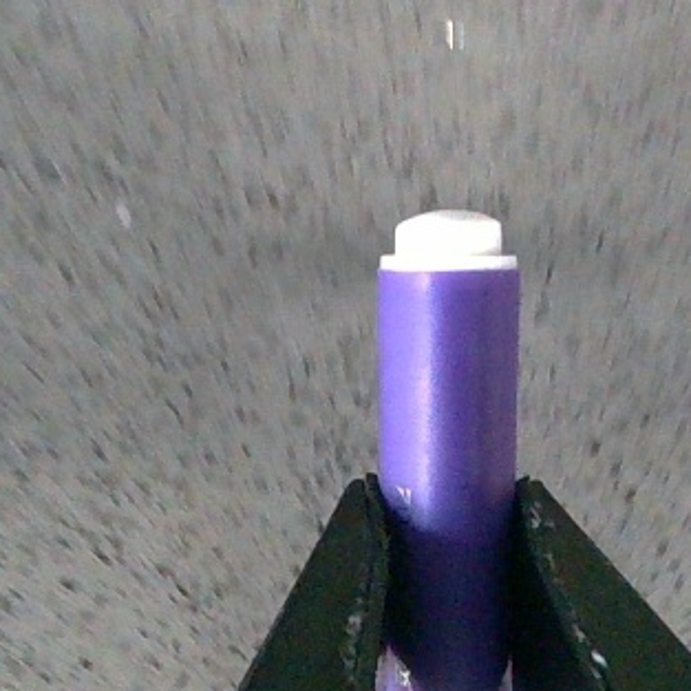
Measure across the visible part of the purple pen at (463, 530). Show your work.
Physical size ≈ 1.2 cm
Edges: (394, 529), (509, 531)
Size in the image = √((509 - 394)² + (531 - 529)²) = 115 px
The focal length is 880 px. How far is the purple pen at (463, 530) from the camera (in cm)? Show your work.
Distance from the camera = focal length · physical size / size in the image = 880 · 1.2 / 115 = 9.2 cm
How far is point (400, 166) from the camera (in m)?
0.170
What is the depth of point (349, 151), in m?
0.170
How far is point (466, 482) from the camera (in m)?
0.088
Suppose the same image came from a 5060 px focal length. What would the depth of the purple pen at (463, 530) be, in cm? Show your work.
Distance from the camera = focal length · physical size / size in the image = 5060 · 1.2 / 115 = 52.8 cm
